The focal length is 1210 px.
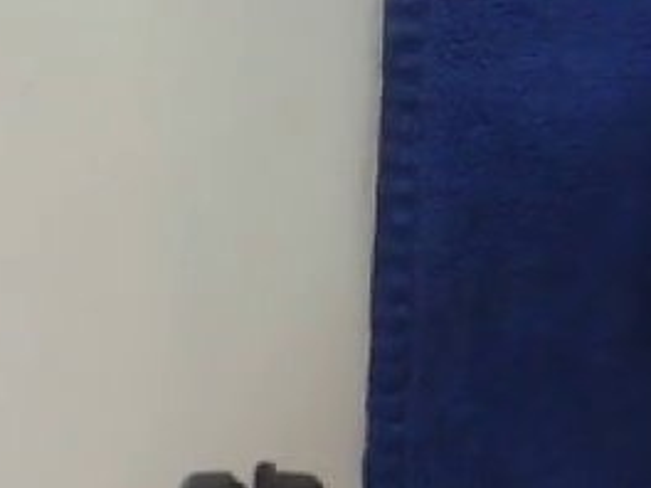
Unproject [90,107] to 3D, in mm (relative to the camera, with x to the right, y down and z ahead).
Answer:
(-33, -19, 166)

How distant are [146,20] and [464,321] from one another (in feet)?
0.213

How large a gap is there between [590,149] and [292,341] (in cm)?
5.3

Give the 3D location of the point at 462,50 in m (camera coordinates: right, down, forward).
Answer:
(0.020, -0.029, 0.183)

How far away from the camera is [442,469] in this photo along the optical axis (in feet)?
0.606

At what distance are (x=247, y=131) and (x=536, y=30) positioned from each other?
0.046 m

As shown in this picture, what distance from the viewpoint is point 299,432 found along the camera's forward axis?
180mm

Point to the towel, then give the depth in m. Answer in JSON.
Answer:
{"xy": [558, 75], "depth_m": 0.185}

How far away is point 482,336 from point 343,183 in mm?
31

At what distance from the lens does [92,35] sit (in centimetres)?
16.6

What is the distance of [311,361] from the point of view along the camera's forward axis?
0.180m

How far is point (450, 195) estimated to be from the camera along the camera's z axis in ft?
0.602

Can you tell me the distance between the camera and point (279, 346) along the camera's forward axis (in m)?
0.178

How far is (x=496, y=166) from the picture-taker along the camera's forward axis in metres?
0.184

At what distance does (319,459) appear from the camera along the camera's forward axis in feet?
0.596
